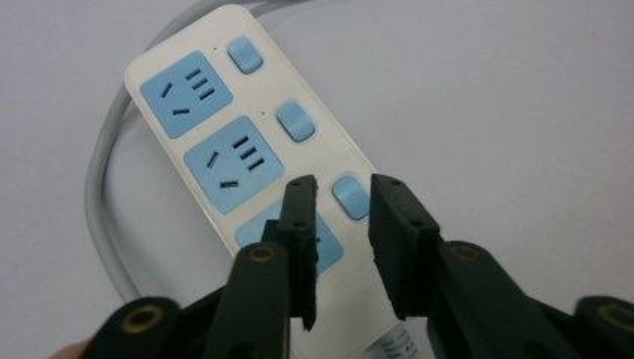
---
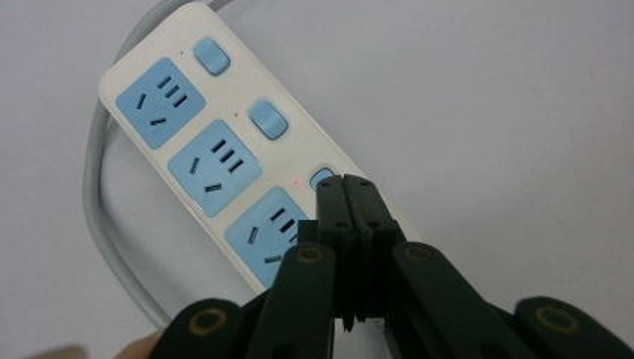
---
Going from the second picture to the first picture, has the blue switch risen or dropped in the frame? dropped
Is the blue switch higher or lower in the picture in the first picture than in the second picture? lower
